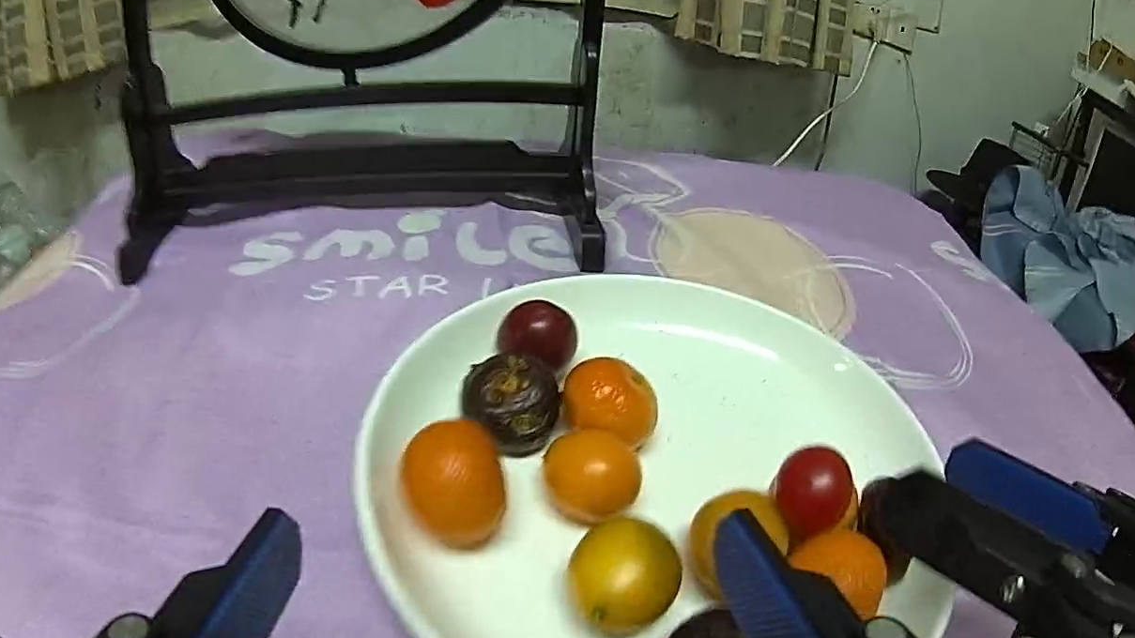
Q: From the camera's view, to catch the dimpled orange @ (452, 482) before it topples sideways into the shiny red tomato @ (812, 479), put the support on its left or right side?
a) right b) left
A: a
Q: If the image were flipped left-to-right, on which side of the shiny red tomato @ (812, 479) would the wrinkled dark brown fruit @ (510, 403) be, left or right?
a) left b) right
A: b
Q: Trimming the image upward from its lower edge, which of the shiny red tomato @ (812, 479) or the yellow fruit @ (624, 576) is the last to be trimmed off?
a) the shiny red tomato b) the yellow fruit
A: a
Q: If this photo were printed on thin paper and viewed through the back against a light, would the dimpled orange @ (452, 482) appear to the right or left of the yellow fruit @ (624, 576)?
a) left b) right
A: b
